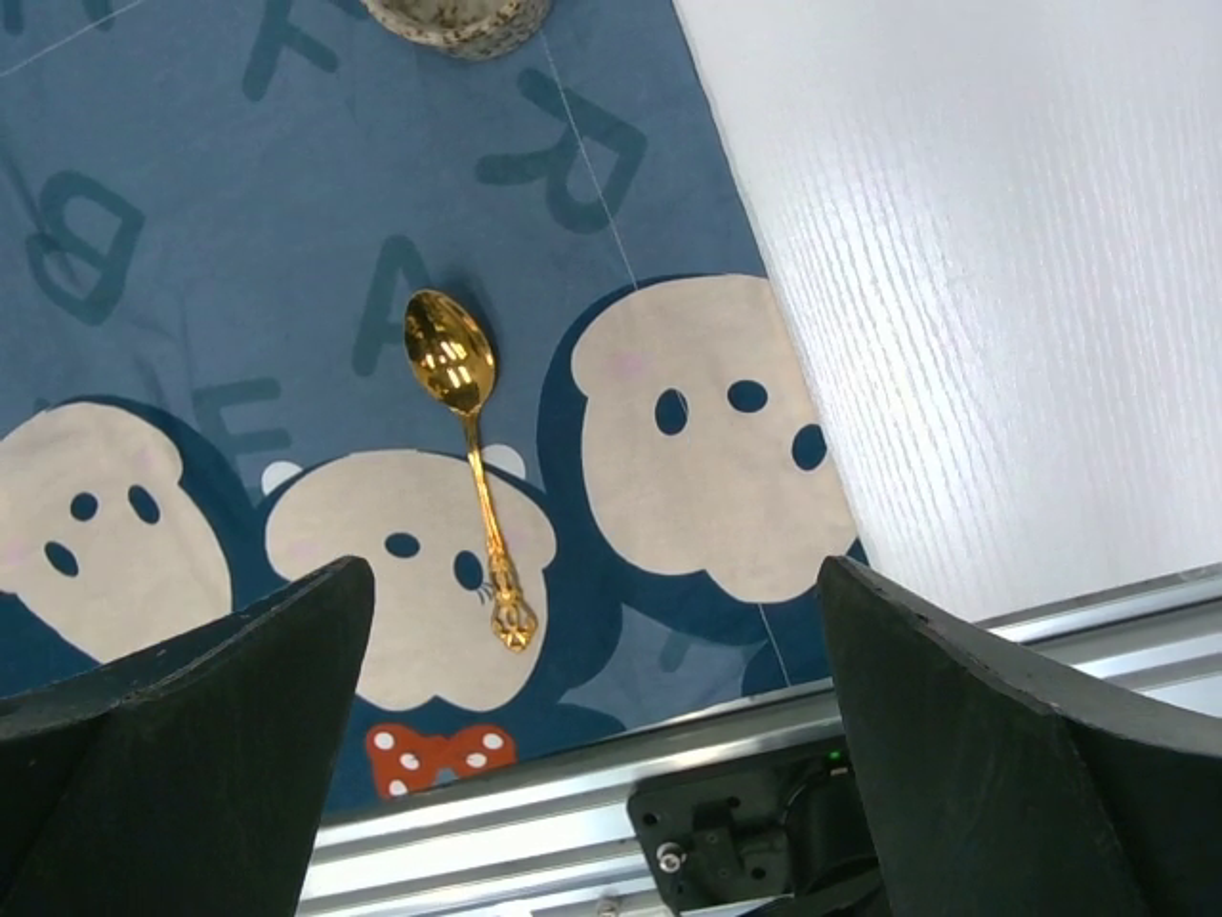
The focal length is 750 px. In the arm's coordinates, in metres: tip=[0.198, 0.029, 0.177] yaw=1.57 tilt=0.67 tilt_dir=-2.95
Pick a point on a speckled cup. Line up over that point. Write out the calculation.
Speckled cup: at (489, 33)
Going straight down, the gripper lands at: (654, 428)
Gap right in the image ≈ -0.055 m
Gap up in the image ≈ 0.138 m
Image right, in the arm's axes = (cos(yaw), sin(yaw)) = (cos(1.57), sin(1.57)) = (0.001, 1.000)
Image up, in the arm's axes = (-sin(yaw), cos(yaw)) = (-1.000, 0.001)
Move = gap right * image right + gap up * image up = -0.055 * (0.001, 1.000) + 0.138 * (-1.000, 0.001) = (-0.138, -0.055) m
Goal = tip + move = (0.198, 0.029) + (-0.138, -0.055) = (0.060, -0.026) m
Length of the move = sqrt((-0.138)^2 + (-0.055)^2) = 0.149 m
Lined up before moving (within 0.02 m)? 0.149 >= 0.02, so no
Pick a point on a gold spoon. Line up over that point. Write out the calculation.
Gold spoon: at (451, 358)
Going straight down, the gripper lands at: (654, 428)
Gap right in the image ≈ -0.079 m
Gap up in the image ≈ 0.028 m
Image right, in the arm's axes = (cos(yaw), sin(yaw)) = (cos(1.57), sin(1.57)) = (0.001, 1.000)
Image up, in the arm's axes = (-sin(yaw), cos(yaw)) = (-1.000, 0.001)
Move = gap right * image right + gap up * image up = -0.079 * (0.001, 1.000) + 0.028 * (-1.000, 0.001) = (-0.028, -0.079) m
Goal = tip + move = (0.198, 0.029) + (-0.028, -0.079) = (0.170, -0.050) m
Length of the move = sqrt((-0.028)^2 + (-0.079)^2) = 0.084 m
Lined up before moving (within 0.02 m)? 0.084 >= 0.02, so no
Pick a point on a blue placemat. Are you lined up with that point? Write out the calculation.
Blue placemat: at (239, 176)
Going straight down, the gripper lands at: (654, 428)
Gap right in the image ≈ -0.171 m
Gap up in the image ≈ 0.099 m
Image right, in the arm's axes = (cos(yaw), sin(yaw)) = (cos(1.57), sin(1.57)) = (0.001, 1.000)
Image up, in the arm's axes = (-sin(yaw), cos(yaw)) = (-1.000, 0.001)
Move = gap right * image right + gap up * image up = -0.171 * (0.001, 1.000) + 0.099 * (-1.000, 0.001) = (-0.099, -0.171) m
Goal = tip + move = (0.198, 0.029) + (-0.099, -0.171) = (0.099, -0.142) m
Length of the move = sqrt((-0.099)^2 + (-0.171)^2) = 0.198 m
Lined up (within 0.02 m)? 0.198 >= 0.02, so no
